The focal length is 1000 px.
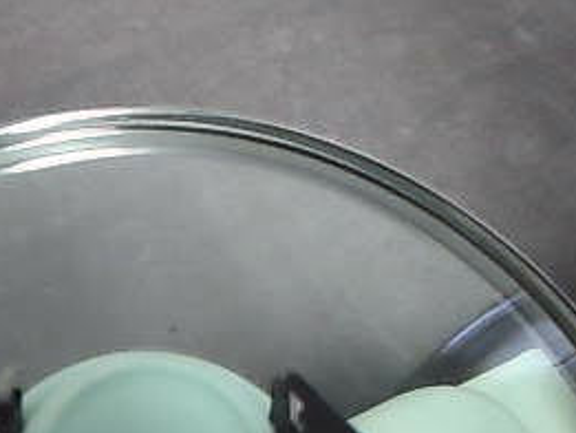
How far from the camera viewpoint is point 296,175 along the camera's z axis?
181mm

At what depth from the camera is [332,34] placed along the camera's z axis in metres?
0.531

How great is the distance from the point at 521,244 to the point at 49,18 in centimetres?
25.9

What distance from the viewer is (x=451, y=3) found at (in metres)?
0.553

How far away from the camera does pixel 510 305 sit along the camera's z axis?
16.9cm

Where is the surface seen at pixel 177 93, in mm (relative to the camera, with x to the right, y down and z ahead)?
(-55, -61, 497)

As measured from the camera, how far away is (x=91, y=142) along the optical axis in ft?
0.573

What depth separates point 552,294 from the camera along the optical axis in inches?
6.65

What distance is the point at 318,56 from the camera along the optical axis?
0.522 metres

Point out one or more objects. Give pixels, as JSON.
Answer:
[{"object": "glass lid", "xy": [87, 283]}]

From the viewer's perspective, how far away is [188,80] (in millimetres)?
502

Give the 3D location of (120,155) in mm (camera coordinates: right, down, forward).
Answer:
(-30, -11, 177)
